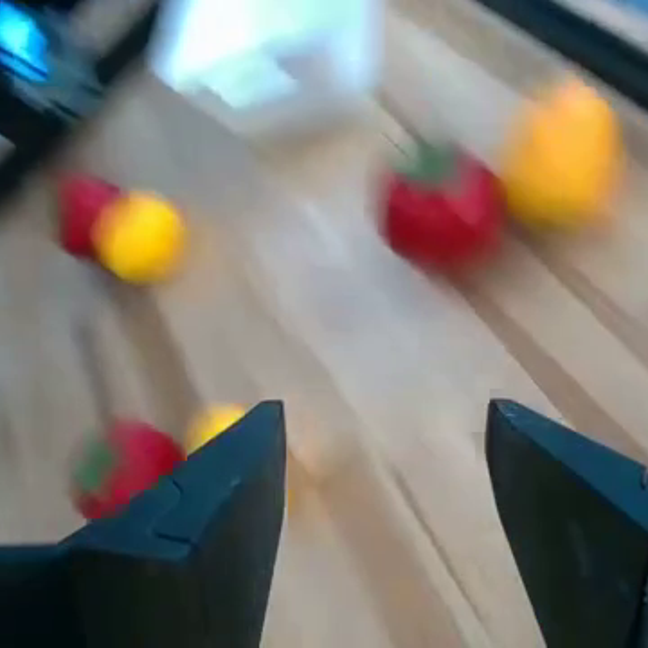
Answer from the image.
Would you need to add to the yellow fruit seen at 141,233's x-coordinate to reach the centre's x? -> yes
To shift a zoomed-in viewing window from the yellow fruit seen at 141,233 over to the red fruit seen at 441,225, would the window move left or right? -> right
A gripper starting at the camera moves straight at a fixed speed. Which of the yellow fruit seen at 141,233 or the red fruit seen at 441,225 takes less time to reach? -> the red fruit
Moving straight from the camera at a steady speed, which of the yellow fruit seen at 141,233 or the red fruit seen at 441,225 would be reached later? -> the yellow fruit
